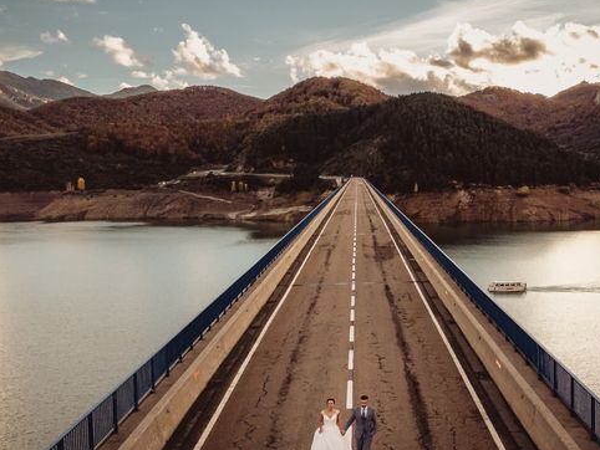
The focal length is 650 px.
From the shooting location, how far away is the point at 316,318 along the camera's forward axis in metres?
25.4

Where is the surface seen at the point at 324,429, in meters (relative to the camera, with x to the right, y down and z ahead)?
(0.45, 3.82, 12.07)

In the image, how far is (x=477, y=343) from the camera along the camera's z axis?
2030cm

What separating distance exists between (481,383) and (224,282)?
40.6 metres

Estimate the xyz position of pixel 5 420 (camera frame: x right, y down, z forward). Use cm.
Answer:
(-1059, 708, 2399)

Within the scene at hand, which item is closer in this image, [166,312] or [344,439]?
[344,439]

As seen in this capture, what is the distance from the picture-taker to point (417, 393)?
16.8m

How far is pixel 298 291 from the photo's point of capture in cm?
3072

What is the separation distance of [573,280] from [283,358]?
43.0 meters

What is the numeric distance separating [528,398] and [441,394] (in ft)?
9.15

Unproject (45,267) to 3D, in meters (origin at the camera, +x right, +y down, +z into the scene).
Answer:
(-26.47, 4.50, 69.34)

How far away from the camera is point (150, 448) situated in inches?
519

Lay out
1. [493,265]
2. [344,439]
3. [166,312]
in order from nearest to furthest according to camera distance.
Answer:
1. [344,439]
2. [166,312]
3. [493,265]

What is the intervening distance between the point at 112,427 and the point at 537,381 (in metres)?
9.97

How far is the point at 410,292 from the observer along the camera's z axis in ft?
97.9

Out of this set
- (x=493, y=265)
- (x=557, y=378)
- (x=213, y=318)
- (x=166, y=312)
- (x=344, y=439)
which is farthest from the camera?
(x=493, y=265)

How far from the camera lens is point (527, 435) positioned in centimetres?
1397

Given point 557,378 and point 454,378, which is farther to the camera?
point 454,378

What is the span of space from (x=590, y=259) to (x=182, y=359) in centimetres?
6089

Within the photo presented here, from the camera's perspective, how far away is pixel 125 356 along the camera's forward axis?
33.4 m

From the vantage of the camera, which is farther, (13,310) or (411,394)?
(13,310)

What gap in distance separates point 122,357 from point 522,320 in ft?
79.3

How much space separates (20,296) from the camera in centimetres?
5266
